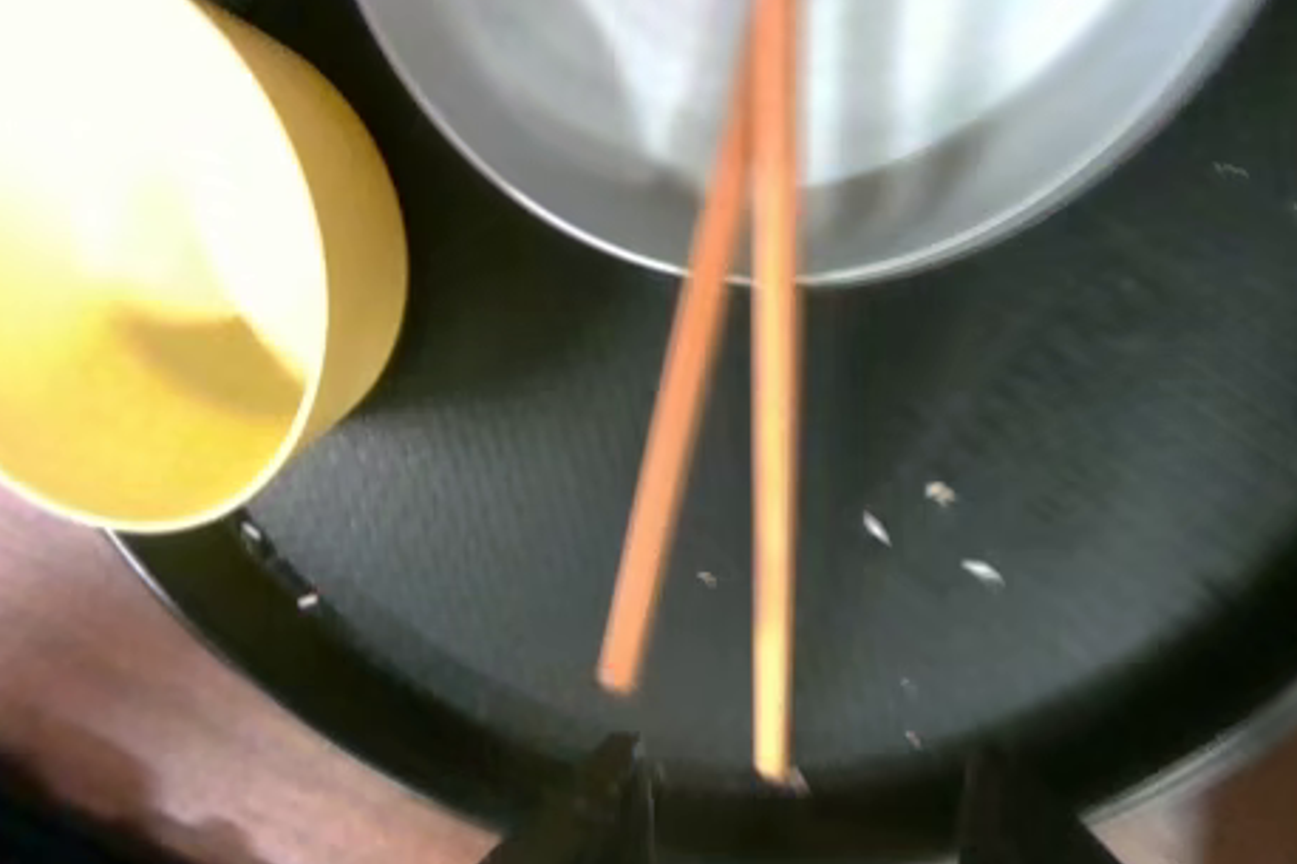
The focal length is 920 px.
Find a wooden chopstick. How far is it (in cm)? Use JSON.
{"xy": [698, 321], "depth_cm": 19.7}
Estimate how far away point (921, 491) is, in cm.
21.0
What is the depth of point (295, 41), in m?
0.216
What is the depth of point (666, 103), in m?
0.198
